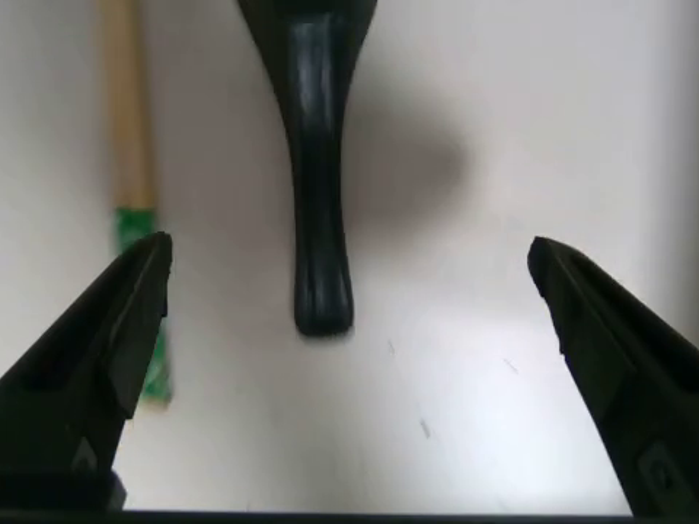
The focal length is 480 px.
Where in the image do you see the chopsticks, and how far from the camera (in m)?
(124, 146), 0.167 m

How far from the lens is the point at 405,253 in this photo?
0.614ft

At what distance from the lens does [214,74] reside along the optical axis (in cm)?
16.8

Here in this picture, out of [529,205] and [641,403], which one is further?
[529,205]

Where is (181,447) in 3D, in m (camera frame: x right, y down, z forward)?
(-0.069, 0.076, 0.191)

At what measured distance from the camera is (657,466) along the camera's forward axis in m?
0.080

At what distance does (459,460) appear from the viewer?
206 millimetres

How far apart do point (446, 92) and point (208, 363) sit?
5.42 inches

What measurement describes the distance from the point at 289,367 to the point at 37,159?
0.123 m

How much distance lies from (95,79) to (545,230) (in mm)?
177

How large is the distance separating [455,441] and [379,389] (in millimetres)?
41

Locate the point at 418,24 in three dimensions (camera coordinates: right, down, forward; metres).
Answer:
(0.024, -0.085, 0.171)

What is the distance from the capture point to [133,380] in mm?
92

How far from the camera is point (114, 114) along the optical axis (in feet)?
0.545

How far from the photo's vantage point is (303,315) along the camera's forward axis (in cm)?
17.5

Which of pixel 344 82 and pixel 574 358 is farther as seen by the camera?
pixel 344 82

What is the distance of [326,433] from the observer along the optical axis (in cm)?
19.7
